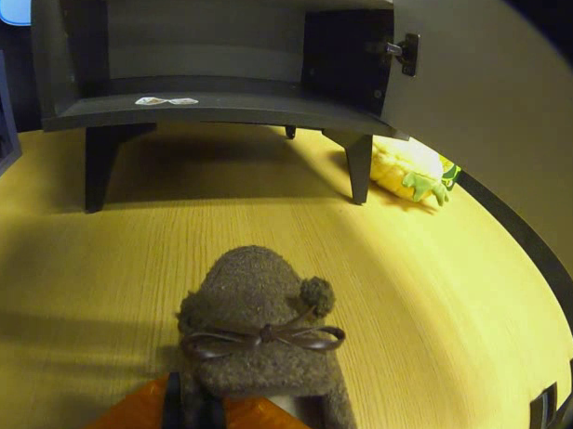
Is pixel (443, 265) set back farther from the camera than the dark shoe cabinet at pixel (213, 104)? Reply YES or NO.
YES

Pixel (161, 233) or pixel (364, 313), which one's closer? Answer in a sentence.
Pixel (364, 313) is closer to the camera.

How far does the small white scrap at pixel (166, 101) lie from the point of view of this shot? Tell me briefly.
Around 24.2cm.

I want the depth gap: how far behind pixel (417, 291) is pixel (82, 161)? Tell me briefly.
Around 11.0cm deeper.

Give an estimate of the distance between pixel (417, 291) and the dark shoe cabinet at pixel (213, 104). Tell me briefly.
Close to 25.9cm.

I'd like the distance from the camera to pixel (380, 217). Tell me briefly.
Maybe 35.0cm.

